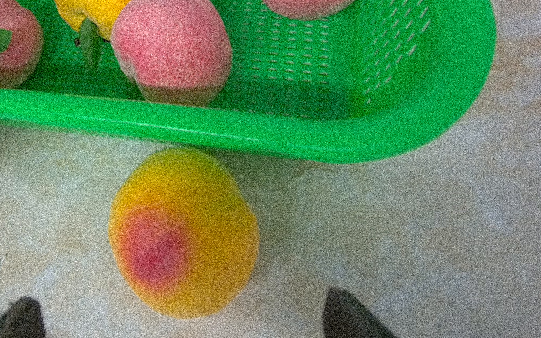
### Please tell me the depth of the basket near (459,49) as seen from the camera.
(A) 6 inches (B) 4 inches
A

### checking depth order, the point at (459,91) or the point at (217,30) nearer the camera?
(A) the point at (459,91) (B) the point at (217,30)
A

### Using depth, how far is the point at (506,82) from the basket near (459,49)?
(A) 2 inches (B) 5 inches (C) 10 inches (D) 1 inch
B

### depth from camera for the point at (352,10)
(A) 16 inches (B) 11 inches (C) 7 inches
B

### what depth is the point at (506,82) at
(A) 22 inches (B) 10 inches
B

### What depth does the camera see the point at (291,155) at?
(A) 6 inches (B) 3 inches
A

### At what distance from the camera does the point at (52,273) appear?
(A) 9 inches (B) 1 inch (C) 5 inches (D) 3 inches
A

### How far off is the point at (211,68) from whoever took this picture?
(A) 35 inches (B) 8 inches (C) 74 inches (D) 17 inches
B

